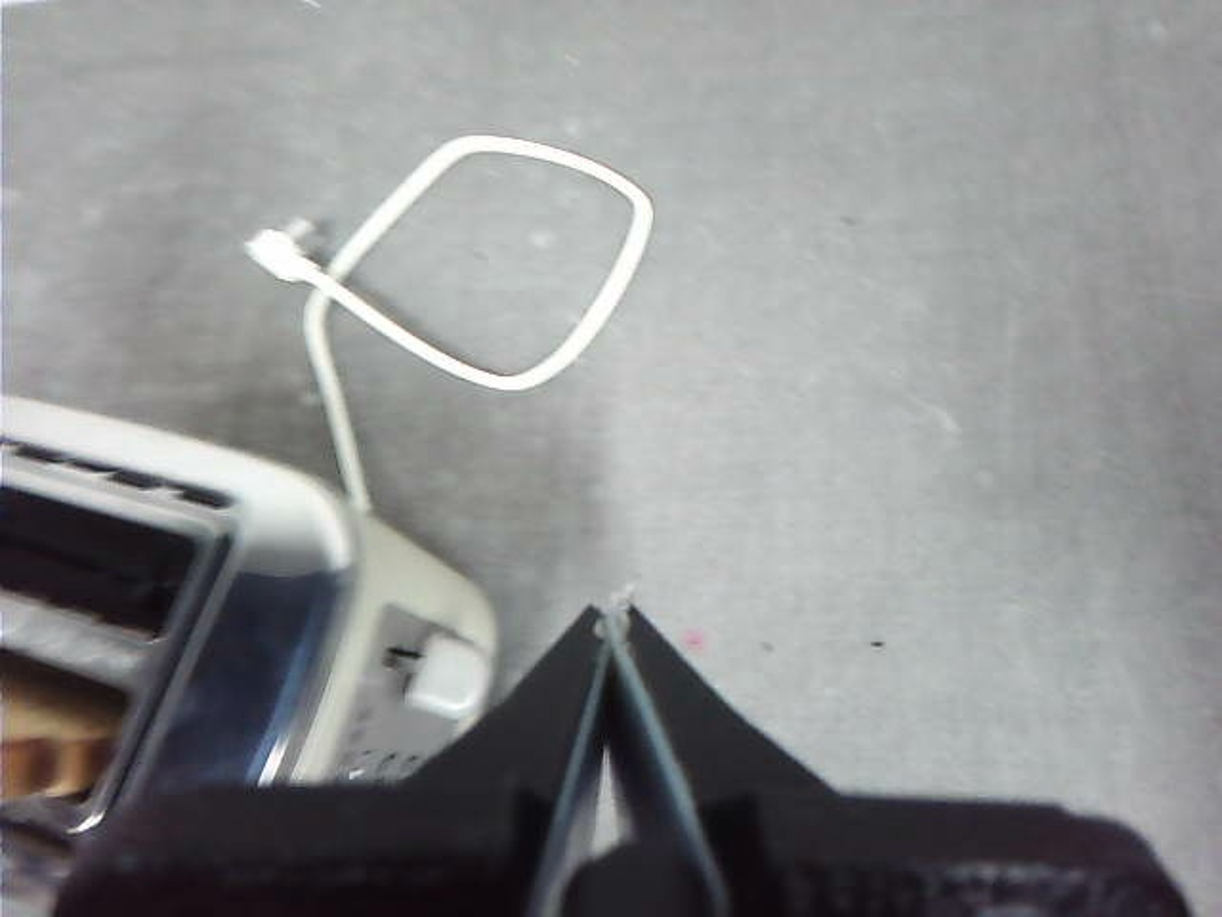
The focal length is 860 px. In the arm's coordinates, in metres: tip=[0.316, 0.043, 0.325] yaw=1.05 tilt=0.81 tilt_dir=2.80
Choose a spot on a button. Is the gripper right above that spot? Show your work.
Button: at (445, 673)
Spot straight below the gripper: (739, 776)
Error right in the image ≈ -0.093 m
Error up in the image ≈ 0.024 m
Image right, in the arm's axes = (cos(yaw), sin(yaw)) = (cos(1.05), sin(1.05)) = (0.498, 0.867)
Image up, in the arm's axes = (-sin(yaw), cos(yaw)) = (-0.867, 0.498)
Move = error right × image right + error up × image up = -0.093 × (0.498, 0.867) + 0.024 × (-0.867, 0.498) = (-0.067, -0.069) m
New position = tip + move = (0.316, 0.043) + (-0.067, -0.069) = (0.249, -0.026) m
Length of the move = √((-0.067)² + (-0.069)²) = 0.096 m
Lined up (within 0.02 m)? 0.096 ≥ 0.02, so no
